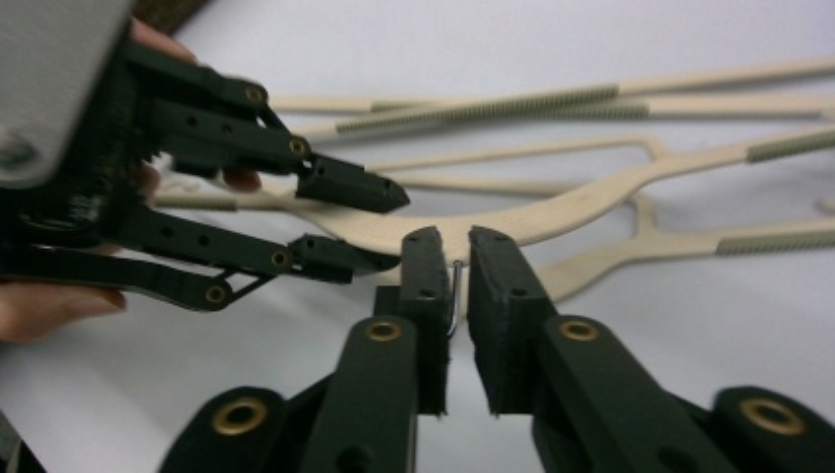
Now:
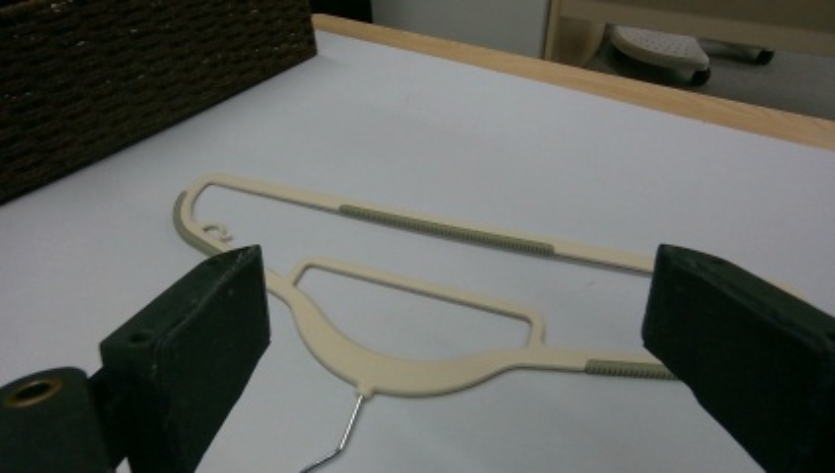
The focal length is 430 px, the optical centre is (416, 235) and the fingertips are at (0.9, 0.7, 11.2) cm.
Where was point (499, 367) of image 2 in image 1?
[606, 266]
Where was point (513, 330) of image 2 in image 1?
[612, 220]
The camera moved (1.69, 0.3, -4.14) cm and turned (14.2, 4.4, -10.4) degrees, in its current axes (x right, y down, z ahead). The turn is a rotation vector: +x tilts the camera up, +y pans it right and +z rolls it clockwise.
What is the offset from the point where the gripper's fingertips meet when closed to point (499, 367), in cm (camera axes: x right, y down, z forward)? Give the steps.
Same point in image 1: (606, 266)
Lens distortion: small
With the camera's turn undone = (606, 266) rotated by (-14.2, -4.4, 10.4) degrees = (559, 407)
Parallax in x = 559 − 499 = 60 px
Pixels from centre = 559 − 416 = 143 px
Depth = (focal length × move right − pixels from centre × move ahead) / parallax = (430 × 1.69 − 143 × (-4.14)) / 60 = (726.7 − (-592.02)) / 60 = 1318.72 / 60 = 22.0 cm
Right of the camera = (x − centre x) × depth / focal length = (499 − 416) × 22.0 / 430 = 4.2 cm
Down from the camera = (y − centre y) × depth / focal length = (367 − 235) × 22.0 / 430 = 6.8 cm
From the fingertips = (right, down, depth) − fingertips = (4.2, 6.8, 22.0) − (0.9, 0.7, 11.2) = (3.3, 6.1, 10.8) cm
Would closing now pinch that exact spot? no
